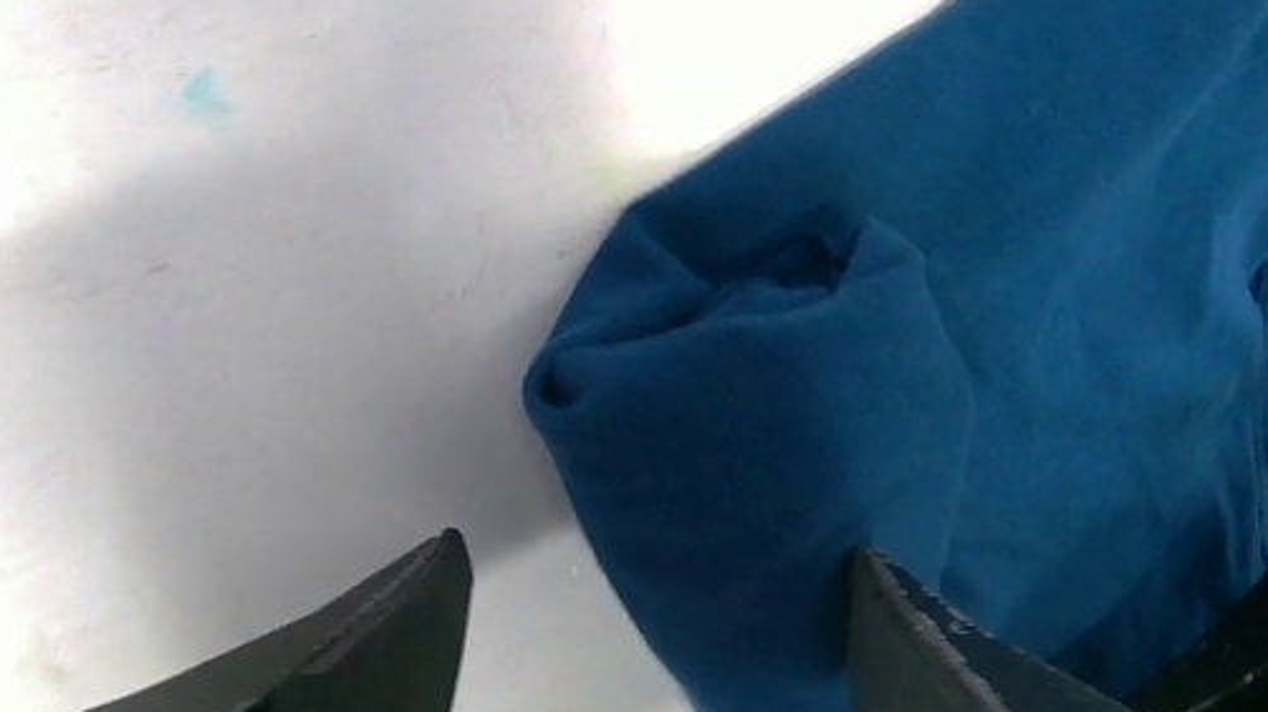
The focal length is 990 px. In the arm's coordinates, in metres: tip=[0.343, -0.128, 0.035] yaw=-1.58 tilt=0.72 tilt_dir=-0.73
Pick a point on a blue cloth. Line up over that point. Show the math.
Blue cloth: pixel (968, 321)
Going straight down, the gripper lands at: (618, 533)
Error right in the picture ≈ 0.078 m
Error up in the picture ≈ 0.026 m
Picture right, in the arm's axes = (cos(yaw), sin(yaw)) = (cos(-1.58), sin(-1.58)) = (-0.009, -1.000)
Picture up, in the arm's axes = (-sin(yaw), cos(yaw)) = (1.000, -0.009)
Move = error right · picture right + error up · picture up = 0.078 · (-0.009, -1.000) + 0.026 · (1.000, -0.009) = (0.025, -0.078) m
New position = tip + move = (0.343, -0.128) + (0.025, -0.078) = (0.368, -0.206) m
Distance to move = √(0.025² + (-0.078)²) = 0.082 m
Lined up before the move (within 0.02 m)? 0.082 ≥ 0.02, so no
